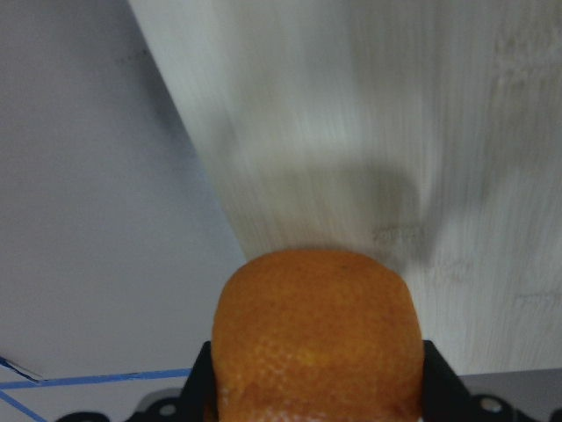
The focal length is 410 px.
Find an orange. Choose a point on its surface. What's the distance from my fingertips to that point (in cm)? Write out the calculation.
Where the fingertips would meet: pixel (314, 358), depth: about 16.0 cm
Orange: pixel (317, 342), depth: about 11.5 cm
Ahead = object depth - fingertip depth = 11.5 - 16.0 = -4.5 cm
Right of the fingertips: about -0.3 cm
Down from the fingertips: about -2.1 cm
Straight-line distance = sqrt(ahead^2 + right^2 + down^2) = sqrt((-4.5)^2 + (-0.3)^2 + (-2.1)^2) = 5.0 cm
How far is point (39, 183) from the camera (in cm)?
16.2
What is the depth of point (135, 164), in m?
0.153
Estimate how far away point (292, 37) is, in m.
0.110
